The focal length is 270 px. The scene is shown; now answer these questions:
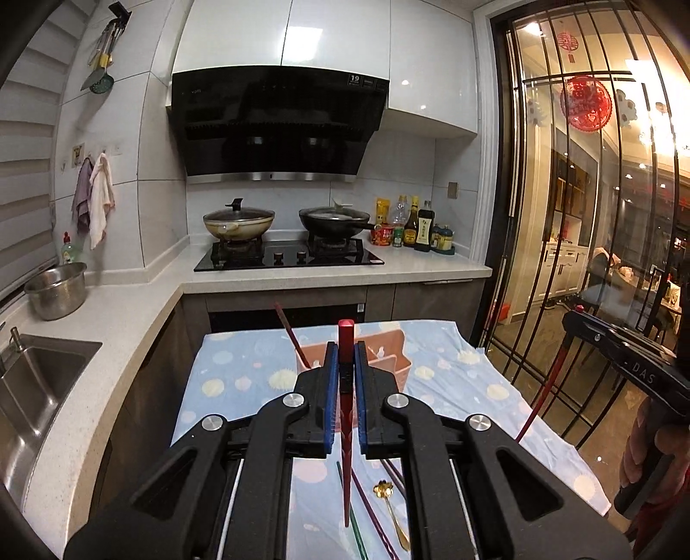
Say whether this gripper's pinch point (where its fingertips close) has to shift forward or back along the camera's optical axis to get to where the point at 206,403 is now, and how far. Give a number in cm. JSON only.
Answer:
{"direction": "forward", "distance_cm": 27.1}

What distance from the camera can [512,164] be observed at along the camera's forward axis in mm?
1016

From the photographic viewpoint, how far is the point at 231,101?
0.789 metres

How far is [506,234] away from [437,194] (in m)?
0.535

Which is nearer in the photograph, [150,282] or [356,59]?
[150,282]

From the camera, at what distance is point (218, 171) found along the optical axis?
1.117m

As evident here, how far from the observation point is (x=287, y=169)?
121.8 centimetres

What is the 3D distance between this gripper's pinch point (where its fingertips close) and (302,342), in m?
0.508

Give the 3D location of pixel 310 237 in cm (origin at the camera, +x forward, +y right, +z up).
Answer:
(126.4, -16.9, 20.4)

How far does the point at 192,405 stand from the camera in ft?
1.272

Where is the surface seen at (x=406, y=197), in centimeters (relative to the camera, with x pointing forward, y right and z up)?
(143.5, 34.2, 47.1)

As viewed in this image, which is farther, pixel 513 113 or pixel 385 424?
pixel 513 113

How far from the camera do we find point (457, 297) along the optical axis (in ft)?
3.768

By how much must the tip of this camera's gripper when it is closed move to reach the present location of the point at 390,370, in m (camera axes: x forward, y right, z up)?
(0.251, 0.067, -0.101)

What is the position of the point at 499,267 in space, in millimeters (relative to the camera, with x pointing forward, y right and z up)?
(1172, 769, 63)

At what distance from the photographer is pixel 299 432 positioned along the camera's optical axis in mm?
64

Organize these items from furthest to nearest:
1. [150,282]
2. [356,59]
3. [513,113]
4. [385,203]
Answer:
[385,203] > [513,113] > [356,59] > [150,282]

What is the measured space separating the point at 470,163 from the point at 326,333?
1.150 m

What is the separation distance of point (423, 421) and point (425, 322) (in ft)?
2.365

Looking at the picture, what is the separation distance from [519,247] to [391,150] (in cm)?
88.5

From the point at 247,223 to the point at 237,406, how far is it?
0.740 m

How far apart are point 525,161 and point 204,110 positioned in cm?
136.6

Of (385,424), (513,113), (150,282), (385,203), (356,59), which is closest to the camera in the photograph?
(385,424)

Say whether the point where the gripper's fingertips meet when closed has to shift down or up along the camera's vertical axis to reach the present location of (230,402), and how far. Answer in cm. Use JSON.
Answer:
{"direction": "down", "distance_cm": 19.0}

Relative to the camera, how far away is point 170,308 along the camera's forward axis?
655 mm

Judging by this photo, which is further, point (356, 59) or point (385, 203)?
point (385, 203)

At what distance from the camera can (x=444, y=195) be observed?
144.5cm
